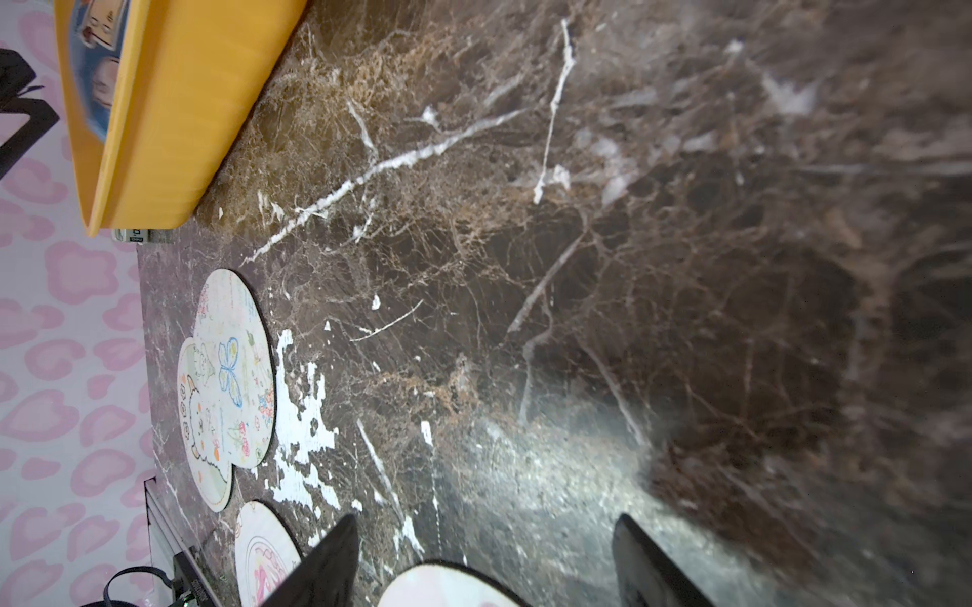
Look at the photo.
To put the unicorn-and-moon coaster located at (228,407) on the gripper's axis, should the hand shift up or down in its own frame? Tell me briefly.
Shift down.

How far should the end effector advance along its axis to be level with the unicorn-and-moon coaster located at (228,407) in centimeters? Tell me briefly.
18.1 centimetres in the pointing direction.

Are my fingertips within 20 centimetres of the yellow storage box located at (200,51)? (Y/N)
N

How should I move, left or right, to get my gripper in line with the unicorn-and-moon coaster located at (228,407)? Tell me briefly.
I'd say left.

